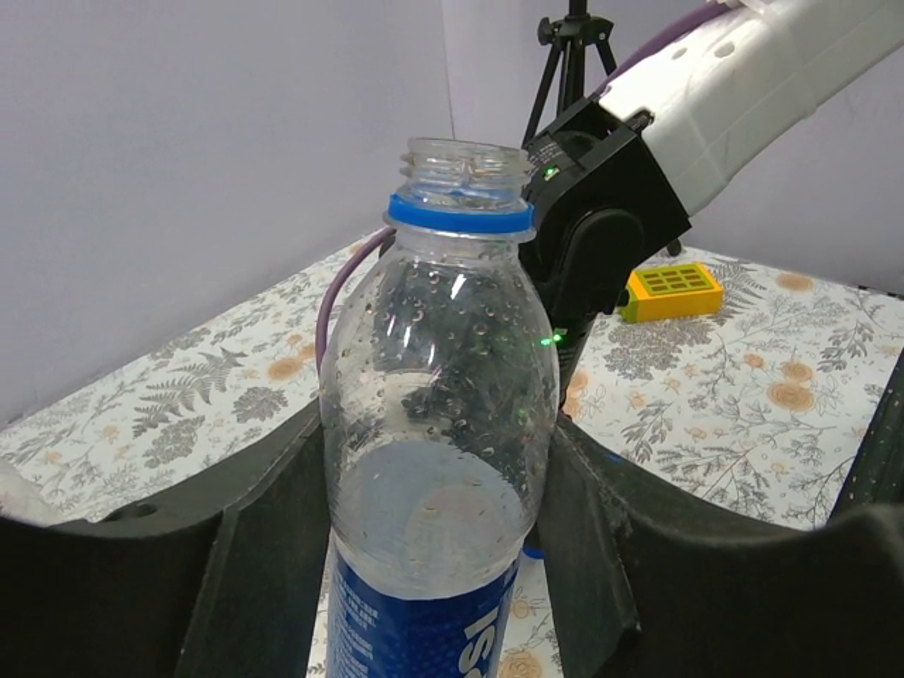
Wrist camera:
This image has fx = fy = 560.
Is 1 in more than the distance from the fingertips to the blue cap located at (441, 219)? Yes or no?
no

